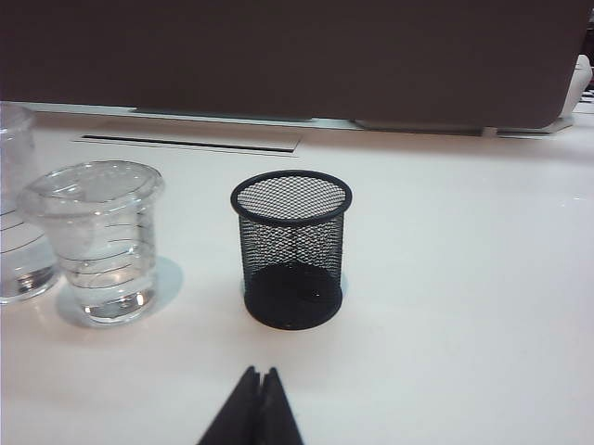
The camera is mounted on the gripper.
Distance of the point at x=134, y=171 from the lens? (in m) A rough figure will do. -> 0.32m
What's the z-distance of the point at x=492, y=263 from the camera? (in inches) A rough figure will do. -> 16in
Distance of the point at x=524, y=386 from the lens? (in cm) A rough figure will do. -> 29cm
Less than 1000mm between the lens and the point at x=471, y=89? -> Yes
